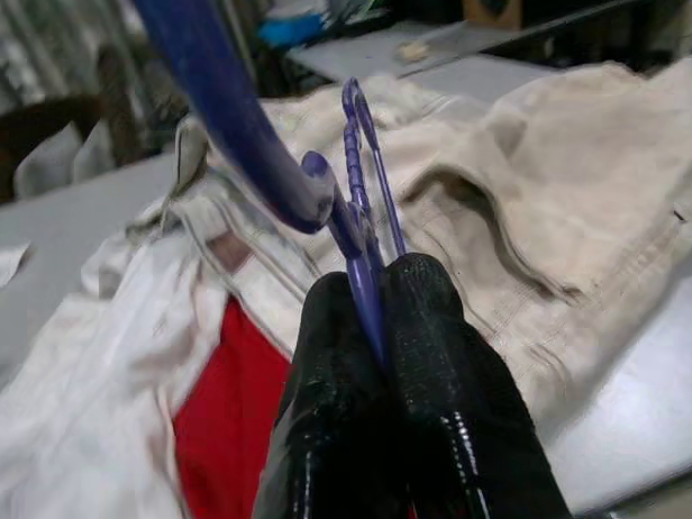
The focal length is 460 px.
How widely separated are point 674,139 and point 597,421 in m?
0.20

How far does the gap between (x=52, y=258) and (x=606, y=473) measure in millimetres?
486

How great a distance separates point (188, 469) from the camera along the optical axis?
0.19 metres

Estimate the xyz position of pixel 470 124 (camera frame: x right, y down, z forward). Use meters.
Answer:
(0.089, -0.097, 0.321)

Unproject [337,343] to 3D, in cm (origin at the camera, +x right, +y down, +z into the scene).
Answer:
(-0.1, 1.3, 6.9)

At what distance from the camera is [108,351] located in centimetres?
25.6

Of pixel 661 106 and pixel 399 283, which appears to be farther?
pixel 661 106

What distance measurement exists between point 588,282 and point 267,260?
180 mm

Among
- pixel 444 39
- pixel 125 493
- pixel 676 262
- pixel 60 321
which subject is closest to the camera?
pixel 125 493

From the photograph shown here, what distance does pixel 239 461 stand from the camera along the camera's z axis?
0.623 ft

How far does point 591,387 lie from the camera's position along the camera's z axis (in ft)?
0.64

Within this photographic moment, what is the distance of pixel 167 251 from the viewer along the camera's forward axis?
326mm

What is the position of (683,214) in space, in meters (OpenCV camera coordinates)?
(0.189, -0.025, 0.250)

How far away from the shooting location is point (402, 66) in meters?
0.80

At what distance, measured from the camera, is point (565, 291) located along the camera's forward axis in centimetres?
21.8

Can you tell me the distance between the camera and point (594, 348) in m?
0.20

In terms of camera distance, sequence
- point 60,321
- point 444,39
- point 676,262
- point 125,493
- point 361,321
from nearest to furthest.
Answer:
point 361,321 < point 125,493 < point 676,262 < point 60,321 < point 444,39

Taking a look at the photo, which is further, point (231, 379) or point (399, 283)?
point (231, 379)

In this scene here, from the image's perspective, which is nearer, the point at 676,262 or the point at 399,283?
the point at 399,283

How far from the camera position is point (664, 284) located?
232 millimetres

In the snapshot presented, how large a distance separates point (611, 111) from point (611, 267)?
0.466 feet

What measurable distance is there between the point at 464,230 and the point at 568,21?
0.78m

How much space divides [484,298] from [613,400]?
0.07 m
